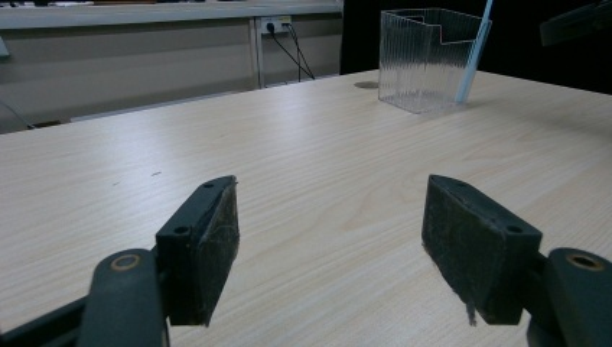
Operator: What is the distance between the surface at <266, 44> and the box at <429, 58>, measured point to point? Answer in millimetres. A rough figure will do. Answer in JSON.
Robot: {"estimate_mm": 1397}
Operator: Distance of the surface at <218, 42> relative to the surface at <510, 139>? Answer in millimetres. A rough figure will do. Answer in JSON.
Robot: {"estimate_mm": 1426}
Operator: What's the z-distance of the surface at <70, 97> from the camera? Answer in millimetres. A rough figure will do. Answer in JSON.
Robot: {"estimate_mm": 1245}
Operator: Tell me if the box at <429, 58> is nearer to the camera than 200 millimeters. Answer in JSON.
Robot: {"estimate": false}
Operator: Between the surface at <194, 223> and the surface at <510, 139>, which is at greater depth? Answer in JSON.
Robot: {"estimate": "surface at <510, 139>"}
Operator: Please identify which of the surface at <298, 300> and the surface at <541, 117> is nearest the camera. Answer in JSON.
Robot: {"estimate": "surface at <298, 300>"}
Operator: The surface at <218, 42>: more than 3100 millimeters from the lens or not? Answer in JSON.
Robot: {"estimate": false}
